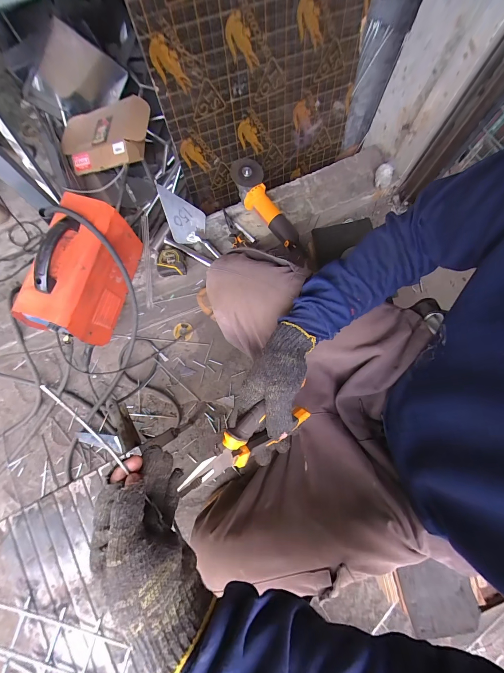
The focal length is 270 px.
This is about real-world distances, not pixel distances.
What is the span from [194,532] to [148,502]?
0.150 metres

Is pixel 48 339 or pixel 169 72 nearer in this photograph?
pixel 169 72

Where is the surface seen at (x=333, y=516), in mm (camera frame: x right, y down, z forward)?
(109, 240, 364)

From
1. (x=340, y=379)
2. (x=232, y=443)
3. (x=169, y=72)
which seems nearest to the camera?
(x=232, y=443)

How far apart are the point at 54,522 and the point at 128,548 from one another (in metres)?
0.324

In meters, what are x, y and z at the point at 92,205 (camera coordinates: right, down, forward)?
(-0.361, -0.296, 0.619)

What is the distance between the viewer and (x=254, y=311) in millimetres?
400

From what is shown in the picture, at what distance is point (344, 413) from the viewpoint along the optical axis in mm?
436

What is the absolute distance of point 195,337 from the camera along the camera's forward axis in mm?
883

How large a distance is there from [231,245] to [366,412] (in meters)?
0.613

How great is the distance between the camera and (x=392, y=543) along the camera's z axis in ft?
1.178

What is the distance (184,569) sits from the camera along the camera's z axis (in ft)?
0.810

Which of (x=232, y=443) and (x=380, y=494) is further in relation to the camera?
(x=380, y=494)

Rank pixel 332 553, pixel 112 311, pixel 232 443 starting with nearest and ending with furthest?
pixel 232 443 < pixel 332 553 < pixel 112 311

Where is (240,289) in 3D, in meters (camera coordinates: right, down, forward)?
(-0.016, -0.067, 0.392)

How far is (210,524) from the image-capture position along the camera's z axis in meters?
0.379

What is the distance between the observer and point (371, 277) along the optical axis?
1.161 feet

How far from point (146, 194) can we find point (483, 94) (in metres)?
1.272

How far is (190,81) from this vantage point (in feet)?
2.064

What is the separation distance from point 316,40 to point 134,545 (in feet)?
3.319

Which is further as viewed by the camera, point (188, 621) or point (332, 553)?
point (332, 553)

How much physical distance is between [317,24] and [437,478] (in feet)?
3.071

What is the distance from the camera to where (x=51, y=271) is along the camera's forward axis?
1.994 ft
